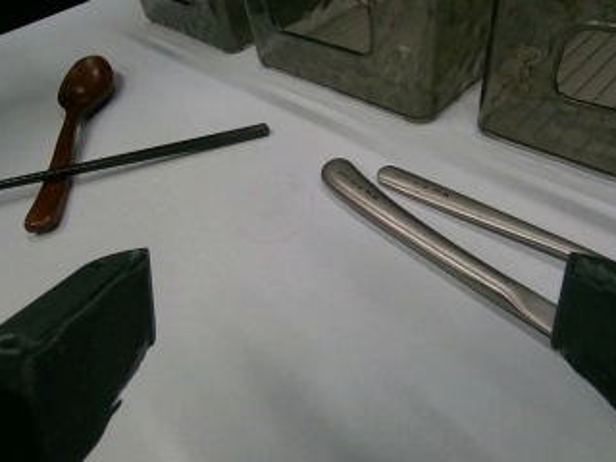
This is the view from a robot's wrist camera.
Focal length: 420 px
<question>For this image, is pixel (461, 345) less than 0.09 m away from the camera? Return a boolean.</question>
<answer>False</answer>
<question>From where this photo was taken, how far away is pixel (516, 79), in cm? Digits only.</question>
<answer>18.3</answer>
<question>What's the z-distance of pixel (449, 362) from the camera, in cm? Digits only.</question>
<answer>13.9</answer>
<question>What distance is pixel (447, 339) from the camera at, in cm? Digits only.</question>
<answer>14.4</answer>
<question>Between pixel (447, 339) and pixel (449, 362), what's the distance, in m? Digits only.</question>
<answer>0.008</answer>
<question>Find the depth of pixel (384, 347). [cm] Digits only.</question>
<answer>14.6</answer>
